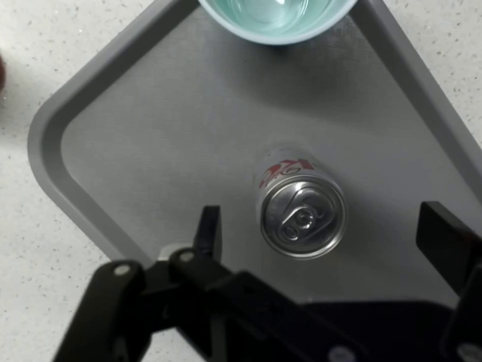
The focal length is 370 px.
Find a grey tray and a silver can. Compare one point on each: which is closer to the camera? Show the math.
Grey tray: pixel (154, 129), depth ≈ 31.4 cm
Silver can: pixel (302, 210), depth ≈ 22.3 cm
Compare the depths: 22.3 < 31.4
Closer: silver can
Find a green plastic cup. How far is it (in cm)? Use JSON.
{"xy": [268, 21], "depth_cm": 29.0}
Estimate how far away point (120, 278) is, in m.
0.104
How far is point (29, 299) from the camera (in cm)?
35.2
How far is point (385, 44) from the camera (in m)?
0.291
